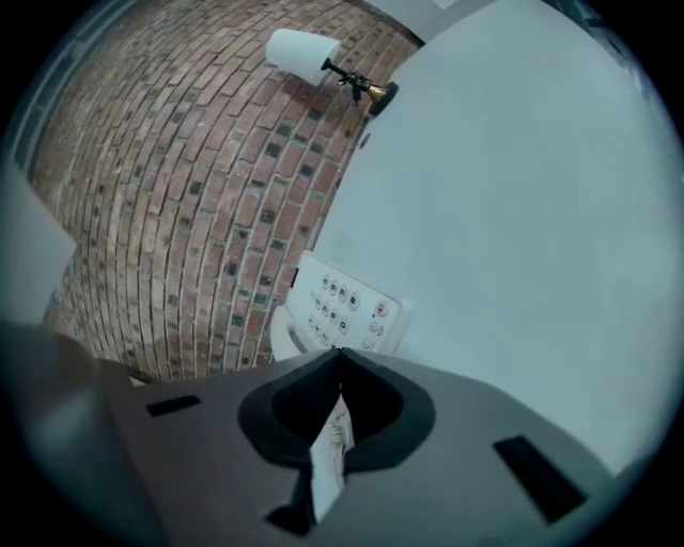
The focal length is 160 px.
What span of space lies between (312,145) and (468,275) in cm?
52.7

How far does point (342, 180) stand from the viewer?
1.501ft

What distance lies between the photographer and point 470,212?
0.374 ft

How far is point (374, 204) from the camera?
10.10 inches

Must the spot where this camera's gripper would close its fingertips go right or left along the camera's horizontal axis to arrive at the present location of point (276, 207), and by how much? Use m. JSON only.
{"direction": "left", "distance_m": 0.184}

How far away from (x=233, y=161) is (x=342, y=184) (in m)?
0.321

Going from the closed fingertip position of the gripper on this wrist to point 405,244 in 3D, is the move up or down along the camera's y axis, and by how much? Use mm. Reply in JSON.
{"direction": "up", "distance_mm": 85}

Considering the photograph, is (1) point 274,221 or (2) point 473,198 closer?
(2) point 473,198

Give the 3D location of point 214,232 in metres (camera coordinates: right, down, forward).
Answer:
(-0.363, -0.113, 0.382)

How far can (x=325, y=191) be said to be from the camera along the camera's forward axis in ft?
1.543

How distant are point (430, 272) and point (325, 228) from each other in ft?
1.208

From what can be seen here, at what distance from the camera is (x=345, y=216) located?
351 mm

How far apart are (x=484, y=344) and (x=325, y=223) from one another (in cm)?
45.8

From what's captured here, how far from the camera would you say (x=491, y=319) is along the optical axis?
0.086 metres

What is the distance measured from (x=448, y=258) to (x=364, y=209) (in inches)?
7.51

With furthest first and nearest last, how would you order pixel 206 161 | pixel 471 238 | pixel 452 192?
pixel 206 161
pixel 452 192
pixel 471 238

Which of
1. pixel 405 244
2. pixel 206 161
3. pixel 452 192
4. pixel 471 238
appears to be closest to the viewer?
pixel 471 238

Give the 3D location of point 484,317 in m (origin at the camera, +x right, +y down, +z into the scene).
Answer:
(0.100, 0.032, 0.090)

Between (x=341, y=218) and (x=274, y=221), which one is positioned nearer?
(x=341, y=218)

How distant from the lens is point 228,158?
0.339 meters

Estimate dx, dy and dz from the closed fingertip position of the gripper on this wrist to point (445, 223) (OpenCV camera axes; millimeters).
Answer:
(105, -99, 29)

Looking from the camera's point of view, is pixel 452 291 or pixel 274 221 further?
pixel 274 221

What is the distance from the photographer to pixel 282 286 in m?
0.501

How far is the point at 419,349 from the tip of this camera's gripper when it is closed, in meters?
0.080

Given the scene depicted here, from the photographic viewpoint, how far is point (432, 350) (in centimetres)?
11.7

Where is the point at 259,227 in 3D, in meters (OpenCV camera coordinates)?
(-0.240, -0.131, 0.428)

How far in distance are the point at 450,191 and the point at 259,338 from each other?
2.095 ft
